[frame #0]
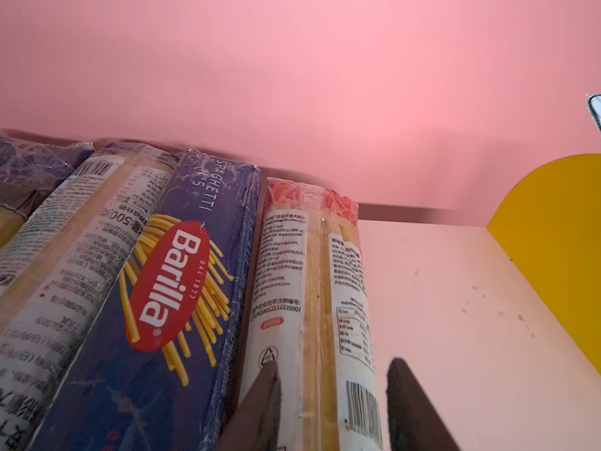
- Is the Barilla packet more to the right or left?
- left
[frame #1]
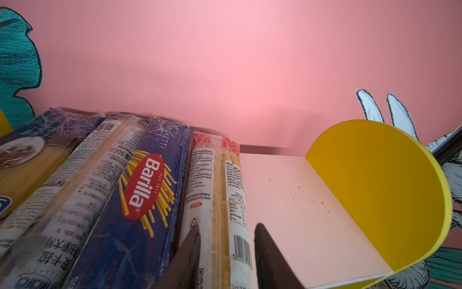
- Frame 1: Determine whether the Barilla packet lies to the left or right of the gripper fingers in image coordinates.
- left
